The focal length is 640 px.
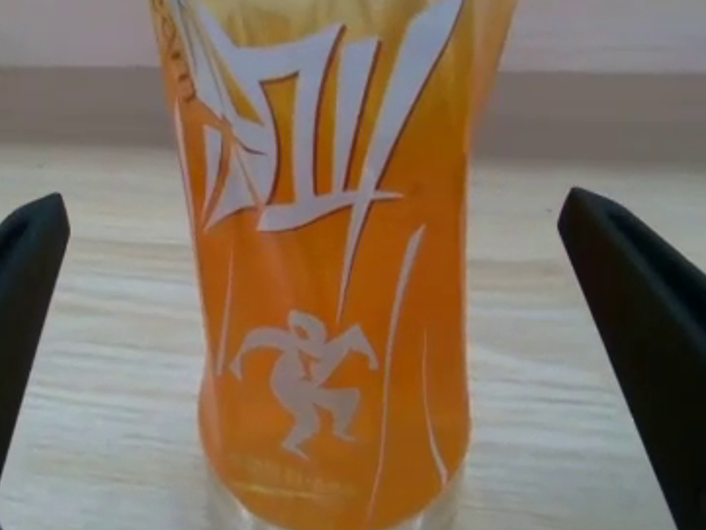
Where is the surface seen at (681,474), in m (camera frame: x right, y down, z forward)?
(0.046, 0.030, 0.098)

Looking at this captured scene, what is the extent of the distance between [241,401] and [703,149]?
0.310 meters

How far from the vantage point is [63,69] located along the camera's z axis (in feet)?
1.501

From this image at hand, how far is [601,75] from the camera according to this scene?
0.424m

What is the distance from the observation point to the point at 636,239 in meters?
0.116

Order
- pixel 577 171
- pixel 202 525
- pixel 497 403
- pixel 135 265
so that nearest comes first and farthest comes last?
pixel 202 525 → pixel 497 403 → pixel 135 265 → pixel 577 171

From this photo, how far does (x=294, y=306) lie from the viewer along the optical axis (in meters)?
0.110

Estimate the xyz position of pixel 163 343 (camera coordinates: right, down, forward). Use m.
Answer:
(-0.072, 0.030, 0.236)

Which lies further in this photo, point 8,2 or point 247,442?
point 8,2

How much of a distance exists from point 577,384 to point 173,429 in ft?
0.447

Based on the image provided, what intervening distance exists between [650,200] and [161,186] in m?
0.237

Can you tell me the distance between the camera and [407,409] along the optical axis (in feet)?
0.430

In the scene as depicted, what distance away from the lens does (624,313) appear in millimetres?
113

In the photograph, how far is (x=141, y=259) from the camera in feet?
0.901

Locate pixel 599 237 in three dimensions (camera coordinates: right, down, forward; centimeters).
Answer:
(4.3, -0.5, 12.0)

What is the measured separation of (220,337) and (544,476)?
0.121 meters

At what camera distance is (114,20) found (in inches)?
17.35

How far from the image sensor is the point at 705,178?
32.9 centimetres

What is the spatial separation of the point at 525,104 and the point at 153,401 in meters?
0.281

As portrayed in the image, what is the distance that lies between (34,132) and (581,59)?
352mm

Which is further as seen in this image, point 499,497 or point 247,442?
point 499,497

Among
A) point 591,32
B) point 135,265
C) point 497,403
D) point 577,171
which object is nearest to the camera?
point 497,403
